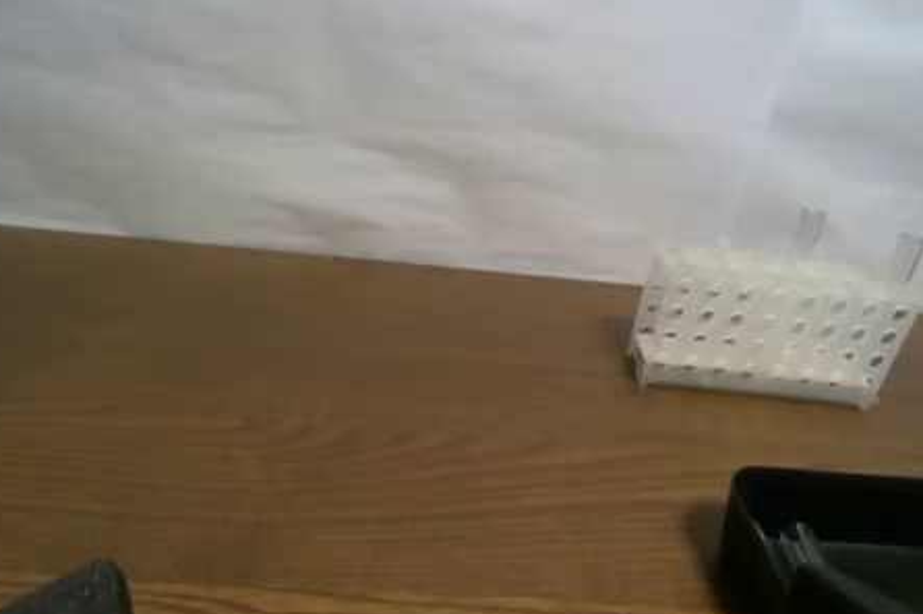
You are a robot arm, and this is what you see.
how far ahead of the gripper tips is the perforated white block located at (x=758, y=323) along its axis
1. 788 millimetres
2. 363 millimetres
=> 2
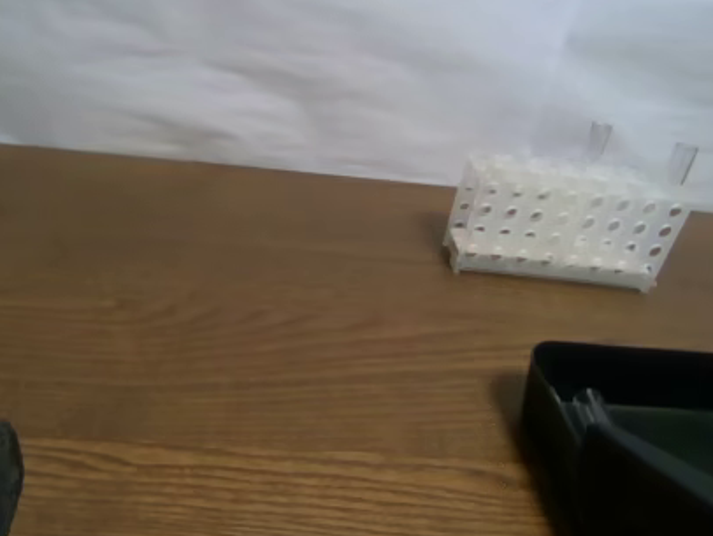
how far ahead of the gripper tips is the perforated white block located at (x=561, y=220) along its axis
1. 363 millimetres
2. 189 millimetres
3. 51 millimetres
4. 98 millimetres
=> 1
